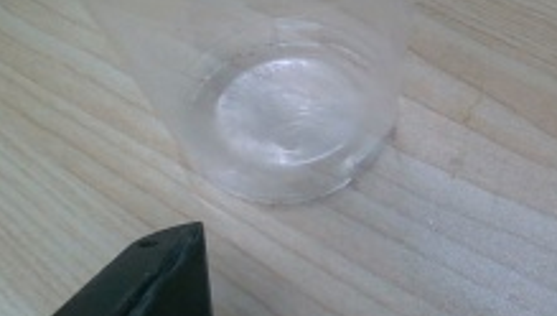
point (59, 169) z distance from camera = 13.0 centimetres
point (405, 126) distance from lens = 12.4 centimetres
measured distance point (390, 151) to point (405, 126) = 0.8 centimetres
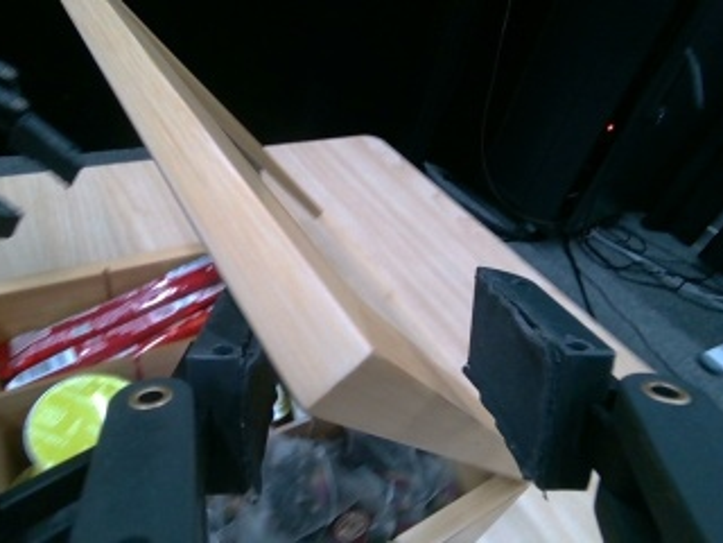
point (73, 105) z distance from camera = 109.7 centimetres
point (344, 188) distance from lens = 55.3 centimetres
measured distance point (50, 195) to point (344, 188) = 29.3 centimetres
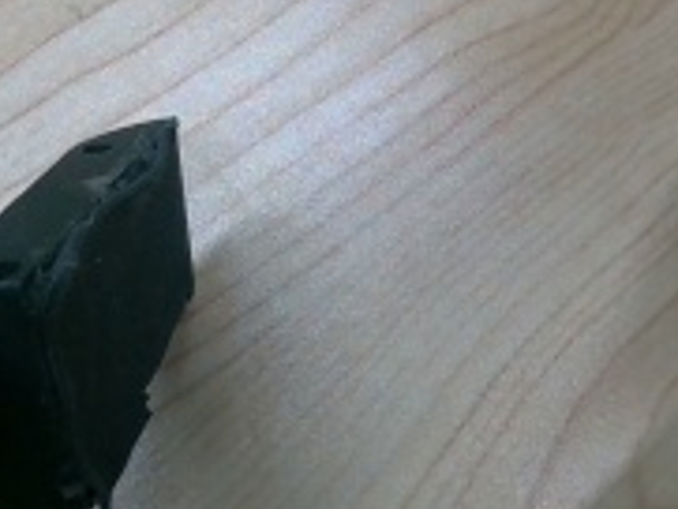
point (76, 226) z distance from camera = 7.2 centimetres
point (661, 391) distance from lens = 9.6 centimetres
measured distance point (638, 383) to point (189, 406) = 5.4 centimetres
